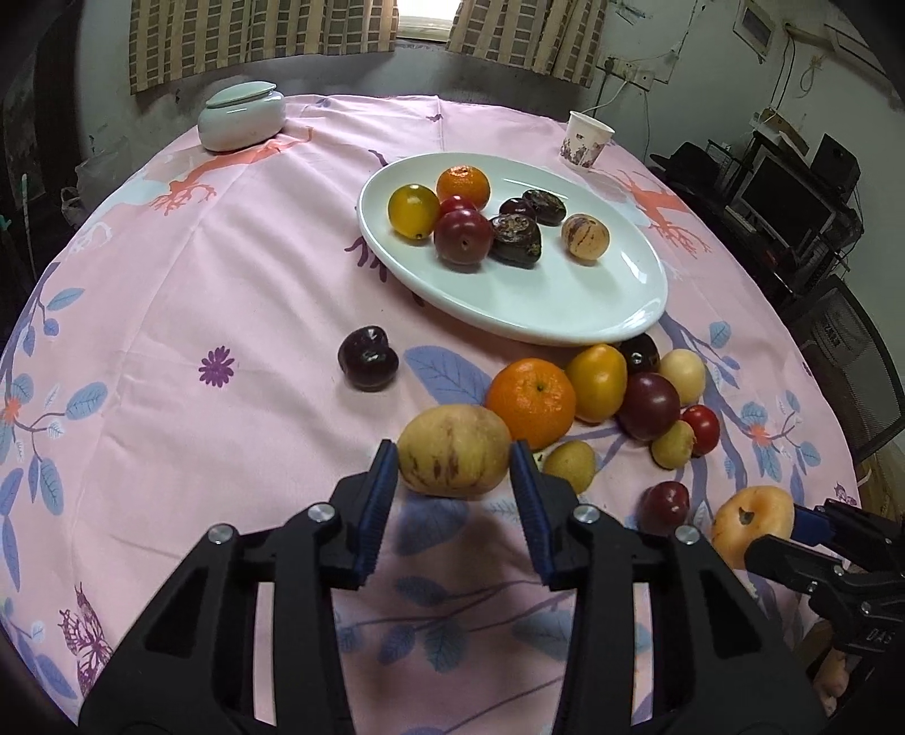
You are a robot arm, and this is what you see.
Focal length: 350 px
Prompt: Which side should I shove the pale green lidded jar from, right or left, so it slides out of the frame across the closer side edge?
Response: Right.

Prompt: Which side, left or right, should the arm veer to avoid clipping the white oval plate at pixel (x=594, y=304)?
Response: Left.

Prompt: If a scanner read this picture from top to bottom, which of the paper cup or the yellow tomato at pixel (x=597, y=381) would get scanned first?
Response: The paper cup.

Prompt: Were the photo reflected across its vertical midline, where would the pale green lidded jar end up, right or left?
Response: Right.

Prompt: Should someone behind the camera, looking the same way, grab the yellow tomato at pixel (x=597, y=381) with their left or right hand to avoid reaching across their body?
Response: Right.

Prompt: To put a marker next to the dark plum on the side farthest from the yellow tomato at pixel (x=597, y=381), should it go on the left or right of the dark plum in the photo?
Response: Left.

